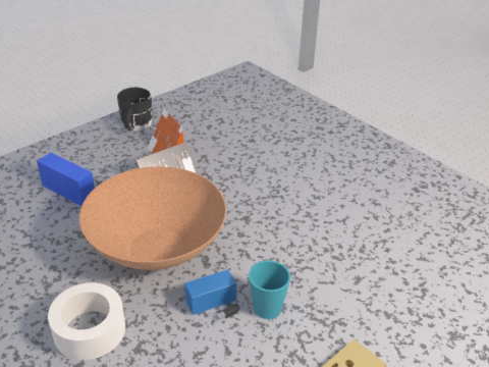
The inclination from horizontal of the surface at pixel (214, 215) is 53 deg.
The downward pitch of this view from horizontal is 38 deg.
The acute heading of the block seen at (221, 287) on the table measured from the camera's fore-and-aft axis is 64 deg.
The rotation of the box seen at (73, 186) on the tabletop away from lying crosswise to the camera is 34 deg.
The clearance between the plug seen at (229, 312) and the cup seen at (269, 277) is 2.1 cm.
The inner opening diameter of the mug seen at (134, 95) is 7.8 cm.
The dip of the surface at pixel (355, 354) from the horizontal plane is 0 deg.
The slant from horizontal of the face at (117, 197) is 52 deg.
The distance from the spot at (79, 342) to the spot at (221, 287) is 23.8 cm.
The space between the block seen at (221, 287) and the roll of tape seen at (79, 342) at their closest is 10.6 cm.
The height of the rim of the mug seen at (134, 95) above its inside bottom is 7.1 cm.
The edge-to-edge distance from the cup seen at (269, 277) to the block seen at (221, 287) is 2.4 cm.
